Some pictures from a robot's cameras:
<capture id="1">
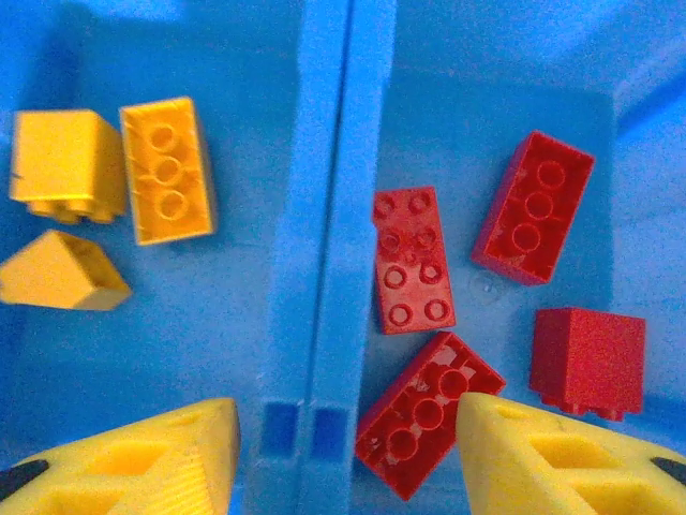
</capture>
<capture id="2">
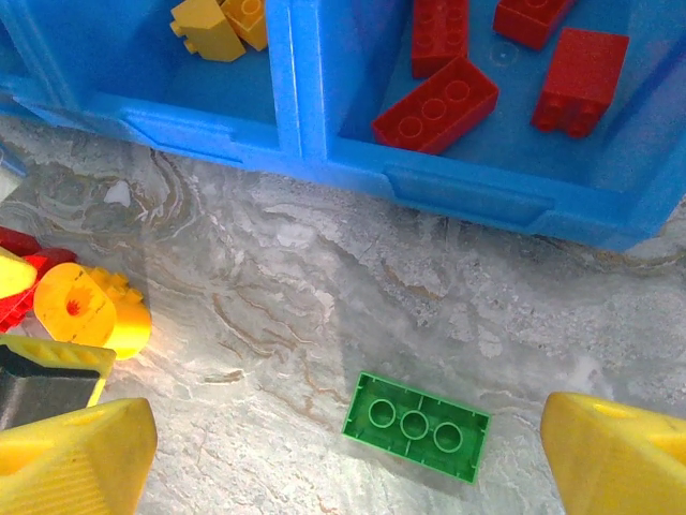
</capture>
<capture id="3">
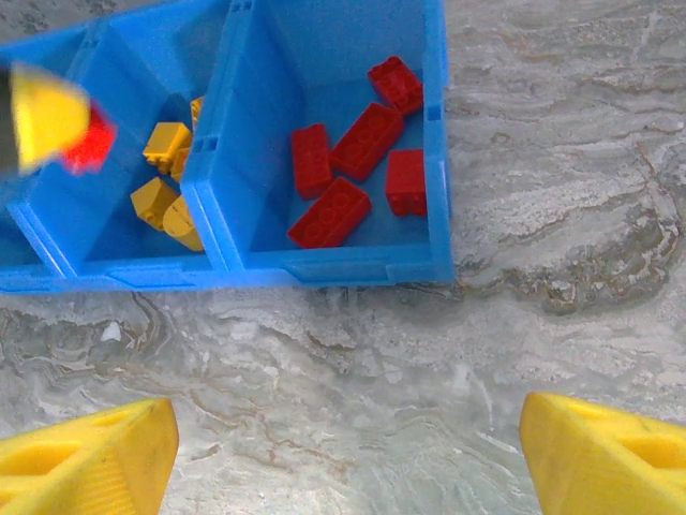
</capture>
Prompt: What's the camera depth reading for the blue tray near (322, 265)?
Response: ~279 mm

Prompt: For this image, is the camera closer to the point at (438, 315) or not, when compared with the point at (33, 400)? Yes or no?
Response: yes

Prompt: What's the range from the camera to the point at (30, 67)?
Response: ~425 mm

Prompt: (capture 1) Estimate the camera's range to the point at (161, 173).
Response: ~186 mm

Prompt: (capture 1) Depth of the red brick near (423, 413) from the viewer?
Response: ~175 mm

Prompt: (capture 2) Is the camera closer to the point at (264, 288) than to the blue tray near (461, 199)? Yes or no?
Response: no

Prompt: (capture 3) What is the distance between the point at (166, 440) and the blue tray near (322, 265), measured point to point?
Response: ~194 mm

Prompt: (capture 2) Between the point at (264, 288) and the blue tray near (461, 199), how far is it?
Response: ~124 mm

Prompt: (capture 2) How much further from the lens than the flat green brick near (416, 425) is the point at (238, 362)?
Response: ~40 mm

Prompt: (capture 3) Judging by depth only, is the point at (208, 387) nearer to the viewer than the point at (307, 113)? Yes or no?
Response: yes

